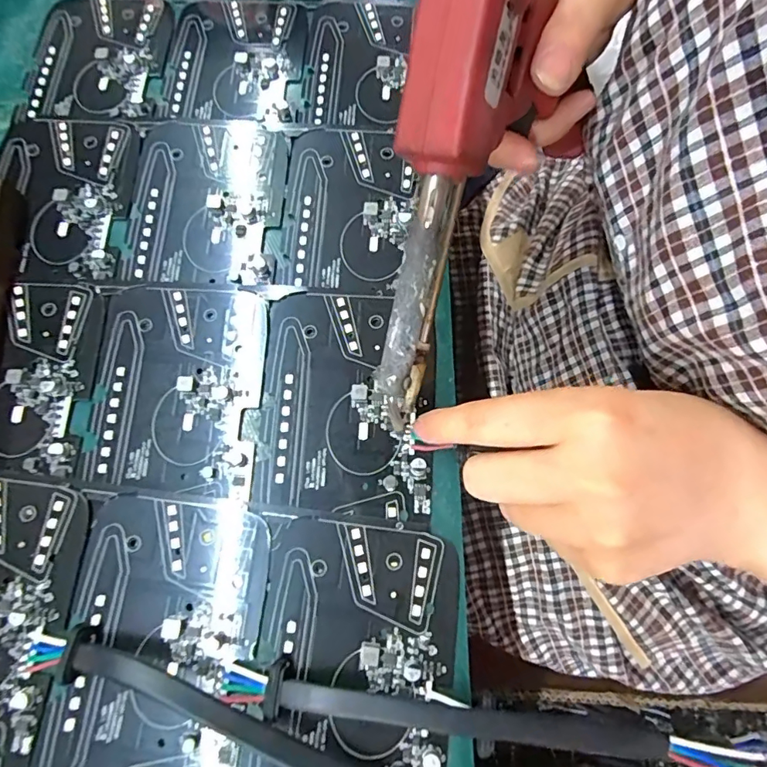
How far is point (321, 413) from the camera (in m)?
0.22
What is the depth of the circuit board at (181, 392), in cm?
22.6
